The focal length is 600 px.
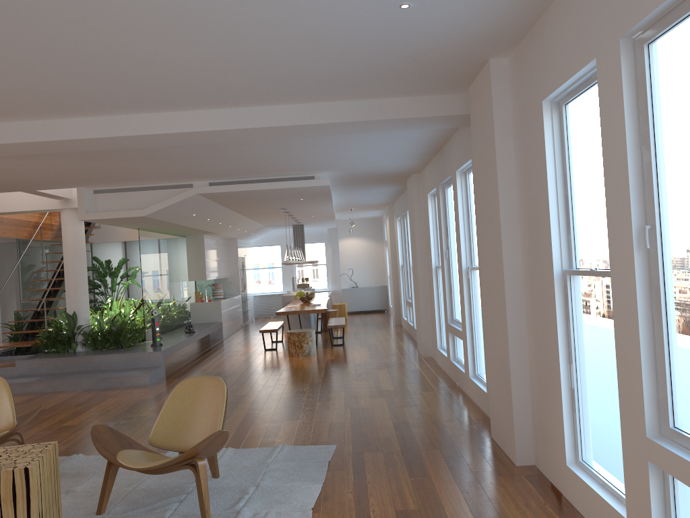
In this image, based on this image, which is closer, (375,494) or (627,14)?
(627,14)

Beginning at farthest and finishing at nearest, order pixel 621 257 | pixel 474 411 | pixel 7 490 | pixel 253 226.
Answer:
pixel 253 226, pixel 474 411, pixel 7 490, pixel 621 257

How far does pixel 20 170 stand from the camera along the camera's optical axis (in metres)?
6.56

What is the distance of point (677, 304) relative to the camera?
235 cm

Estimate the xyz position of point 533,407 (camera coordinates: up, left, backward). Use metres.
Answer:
(-1.00, -1.28, -4.05)

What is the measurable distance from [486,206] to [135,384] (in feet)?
18.4

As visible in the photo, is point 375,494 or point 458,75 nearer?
point 375,494

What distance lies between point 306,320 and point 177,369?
432 cm

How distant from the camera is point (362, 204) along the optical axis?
42.8ft

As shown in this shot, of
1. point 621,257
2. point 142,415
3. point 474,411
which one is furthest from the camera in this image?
point 142,415

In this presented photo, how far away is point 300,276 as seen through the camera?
1810cm

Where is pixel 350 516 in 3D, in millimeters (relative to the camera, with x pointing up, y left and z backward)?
(-1487, -29, -3458)

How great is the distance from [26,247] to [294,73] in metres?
8.48

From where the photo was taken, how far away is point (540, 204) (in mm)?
3635

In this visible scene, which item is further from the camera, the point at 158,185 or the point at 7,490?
the point at 158,185

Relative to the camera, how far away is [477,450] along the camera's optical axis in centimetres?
446

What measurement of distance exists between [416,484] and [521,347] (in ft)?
3.80

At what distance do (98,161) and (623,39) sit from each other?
5391 millimetres

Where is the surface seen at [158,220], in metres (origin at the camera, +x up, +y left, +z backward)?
(0.57, 2.78, -8.89)

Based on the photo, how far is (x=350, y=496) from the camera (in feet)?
12.3

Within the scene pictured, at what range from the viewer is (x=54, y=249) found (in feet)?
39.6

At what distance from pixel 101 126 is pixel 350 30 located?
2534 millimetres

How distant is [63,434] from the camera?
18.8ft
